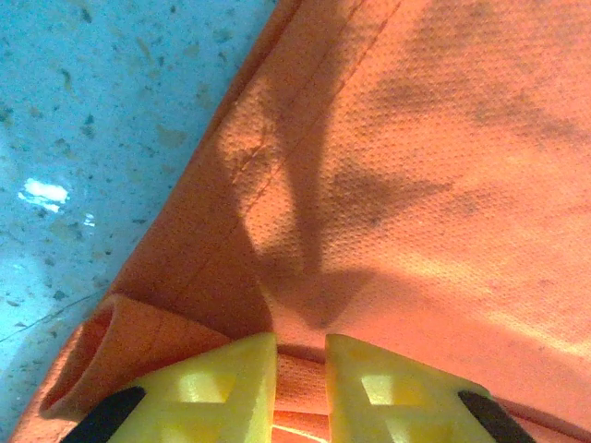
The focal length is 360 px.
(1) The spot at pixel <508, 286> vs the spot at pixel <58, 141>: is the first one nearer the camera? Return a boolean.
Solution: false
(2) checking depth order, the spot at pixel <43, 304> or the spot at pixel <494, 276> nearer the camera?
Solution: the spot at pixel <43, 304>
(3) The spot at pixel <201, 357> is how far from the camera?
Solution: 7 cm
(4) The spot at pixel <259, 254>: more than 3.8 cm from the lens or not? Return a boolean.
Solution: true
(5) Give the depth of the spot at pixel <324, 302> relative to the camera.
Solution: 9 cm
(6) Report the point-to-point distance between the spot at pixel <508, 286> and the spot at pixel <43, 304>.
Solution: 12 cm
